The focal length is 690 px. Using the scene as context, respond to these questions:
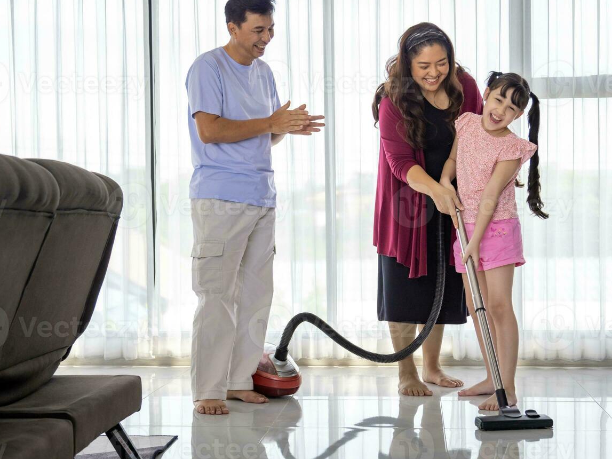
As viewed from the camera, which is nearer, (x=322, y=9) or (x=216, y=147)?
(x=216, y=147)

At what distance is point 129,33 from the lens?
3636 millimetres

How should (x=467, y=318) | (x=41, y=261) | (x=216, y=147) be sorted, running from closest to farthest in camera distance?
(x=41, y=261), (x=216, y=147), (x=467, y=318)

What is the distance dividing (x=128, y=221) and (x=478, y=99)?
6.25 ft

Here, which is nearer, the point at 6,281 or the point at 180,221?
the point at 6,281

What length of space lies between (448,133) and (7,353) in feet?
6.84

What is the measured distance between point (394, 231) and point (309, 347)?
3.19 feet

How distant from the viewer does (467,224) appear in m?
2.58

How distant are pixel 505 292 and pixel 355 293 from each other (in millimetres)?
1150

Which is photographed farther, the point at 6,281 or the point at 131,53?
the point at 131,53

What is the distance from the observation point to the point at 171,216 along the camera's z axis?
363cm

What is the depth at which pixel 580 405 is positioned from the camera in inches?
101

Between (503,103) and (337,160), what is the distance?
1.25m

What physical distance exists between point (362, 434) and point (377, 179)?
1273 millimetres

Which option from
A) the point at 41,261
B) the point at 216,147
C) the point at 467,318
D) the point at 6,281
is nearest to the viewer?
the point at 6,281

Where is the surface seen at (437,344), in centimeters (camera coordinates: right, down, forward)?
(58, 51, 305)

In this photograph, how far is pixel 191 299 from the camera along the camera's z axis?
360 centimetres

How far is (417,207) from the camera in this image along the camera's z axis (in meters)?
2.84

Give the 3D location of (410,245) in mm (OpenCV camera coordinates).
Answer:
(430, 67, 2855)

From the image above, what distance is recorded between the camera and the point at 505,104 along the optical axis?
241 centimetres

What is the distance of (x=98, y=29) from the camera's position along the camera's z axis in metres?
3.66

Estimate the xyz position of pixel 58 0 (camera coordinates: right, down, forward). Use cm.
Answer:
(-132, -122, 367)

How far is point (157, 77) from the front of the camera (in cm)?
365
